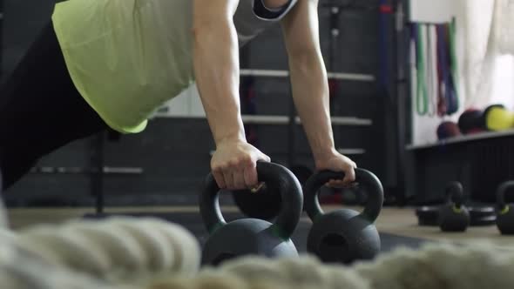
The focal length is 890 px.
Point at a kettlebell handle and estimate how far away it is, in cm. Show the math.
Pixel: (274, 181)
Edge pixels: (199, 204), (302, 195)
Size in pixels = √((302 − 199)² + (204 − 195)²) = 103 px
Real size ≈ 22.0 cm
Depth = focal length × real size / size in pixels = 890 × 22.0 / 103 = 190.1 cm
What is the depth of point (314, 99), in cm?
247.9
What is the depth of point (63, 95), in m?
2.455
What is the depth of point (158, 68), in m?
2.440
